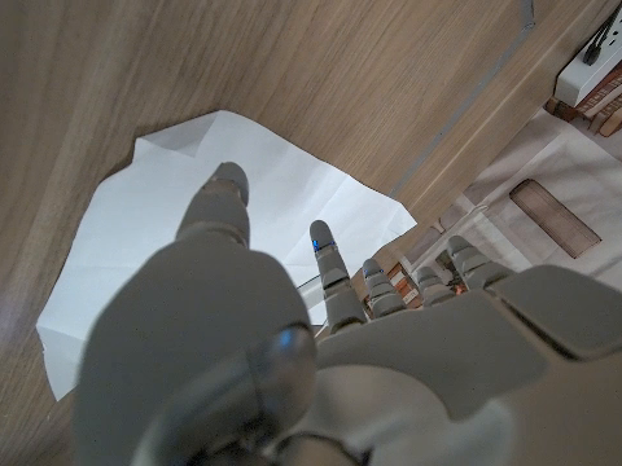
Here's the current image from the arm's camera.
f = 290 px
Prompt: please estimate depth for the table at 92,78
(in inches)
Response: ~6.6 inches

Prompt: From the camera, how far is the power strip at 609,45? (in inches)
Response: ~16.4 inches

Prompt: What's the straight distance from the power strip at 609,45 over to the paper at 157,220? (in inches)
Response: ~26.8 inches

Prompt: Which is closer: the paper at 157,220, the spot at pixel 346,240?
Response: The paper at 157,220

Prompt: What's the distance from my viewpoint to the spot at pixel 43,394? (in inches)
Response: ~12.5 inches

Prompt: What is the depth value of the spot at pixel 254,114? (in inches)
Response: ~8.9 inches

